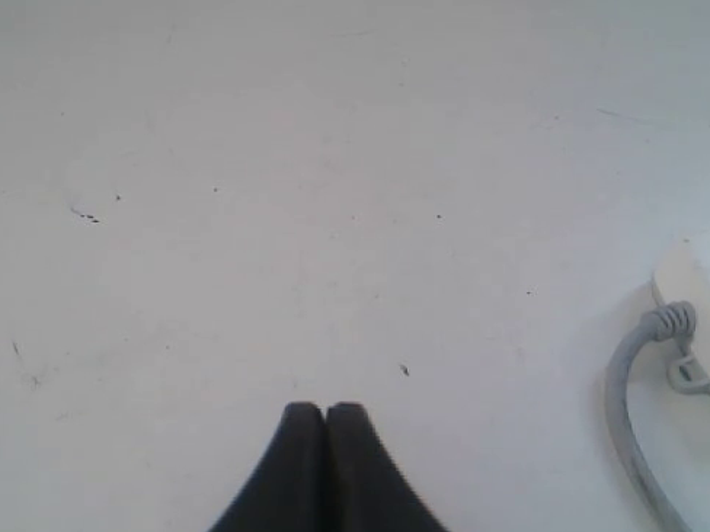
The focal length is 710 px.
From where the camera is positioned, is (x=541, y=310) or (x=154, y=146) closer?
(x=541, y=310)

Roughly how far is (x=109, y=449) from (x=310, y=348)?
2.85 inches

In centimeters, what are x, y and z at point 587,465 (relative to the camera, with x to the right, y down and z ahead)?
(7.1, 6.1, 22.6)

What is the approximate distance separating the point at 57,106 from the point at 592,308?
24.7 cm

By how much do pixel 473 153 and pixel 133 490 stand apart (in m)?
0.207

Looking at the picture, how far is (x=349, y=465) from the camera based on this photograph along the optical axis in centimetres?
9.4

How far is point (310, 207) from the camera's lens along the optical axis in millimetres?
294

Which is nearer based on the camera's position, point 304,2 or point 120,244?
point 120,244

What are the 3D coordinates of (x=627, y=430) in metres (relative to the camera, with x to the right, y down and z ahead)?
(0.086, 0.052, 0.234)

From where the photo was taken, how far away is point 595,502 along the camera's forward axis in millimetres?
219

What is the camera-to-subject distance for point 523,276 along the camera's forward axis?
279mm

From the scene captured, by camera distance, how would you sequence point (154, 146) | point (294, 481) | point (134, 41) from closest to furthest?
point (294, 481) → point (154, 146) → point (134, 41)

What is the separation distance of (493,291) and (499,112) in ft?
0.381

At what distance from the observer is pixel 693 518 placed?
0.717 feet

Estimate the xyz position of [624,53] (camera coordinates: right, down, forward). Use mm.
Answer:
(145, -115, 398)

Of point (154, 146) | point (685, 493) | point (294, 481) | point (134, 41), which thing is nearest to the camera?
point (294, 481)

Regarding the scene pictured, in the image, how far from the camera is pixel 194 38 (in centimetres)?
37.5

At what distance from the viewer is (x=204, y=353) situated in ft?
0.785

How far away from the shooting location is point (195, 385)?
23.1 centimetres

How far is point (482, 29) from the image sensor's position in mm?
403

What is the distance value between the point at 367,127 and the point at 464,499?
183 mm

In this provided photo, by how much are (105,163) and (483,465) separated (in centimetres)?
19.5

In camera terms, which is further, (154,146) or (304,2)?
(304,2)
